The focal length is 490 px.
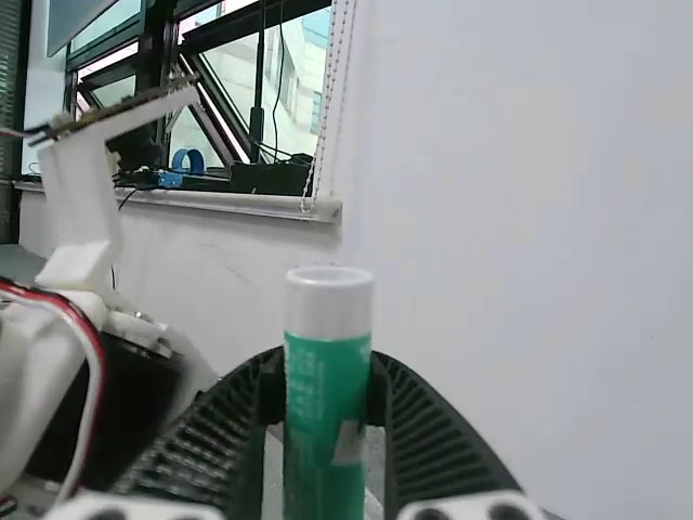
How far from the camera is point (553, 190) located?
1.529 feet

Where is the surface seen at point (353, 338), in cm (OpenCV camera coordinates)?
(0.0, 1.9, 11.7)

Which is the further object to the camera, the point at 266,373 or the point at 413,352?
the point at 413,352

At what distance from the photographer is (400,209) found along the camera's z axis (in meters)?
0.604

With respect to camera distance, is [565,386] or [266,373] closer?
[266,373]

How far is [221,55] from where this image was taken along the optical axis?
140.3cm

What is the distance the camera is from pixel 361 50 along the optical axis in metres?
0.665

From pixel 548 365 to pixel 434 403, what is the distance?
0.396m

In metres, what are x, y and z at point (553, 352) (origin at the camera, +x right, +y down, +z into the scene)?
(0.185, 0.086, 0.456)

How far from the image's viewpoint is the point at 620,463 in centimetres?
40.8

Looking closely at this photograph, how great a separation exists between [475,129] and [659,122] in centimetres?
17.7

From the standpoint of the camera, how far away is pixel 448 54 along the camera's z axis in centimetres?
56.4

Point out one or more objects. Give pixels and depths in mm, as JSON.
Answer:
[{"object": "glue stick", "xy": [326, 369], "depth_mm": 115}]

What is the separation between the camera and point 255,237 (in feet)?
2.716

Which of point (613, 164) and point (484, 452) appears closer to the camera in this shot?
point (484, 452)

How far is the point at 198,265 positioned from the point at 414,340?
0.551 m

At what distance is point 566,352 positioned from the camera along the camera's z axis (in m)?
0.448

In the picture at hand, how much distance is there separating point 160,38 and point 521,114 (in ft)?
4.334
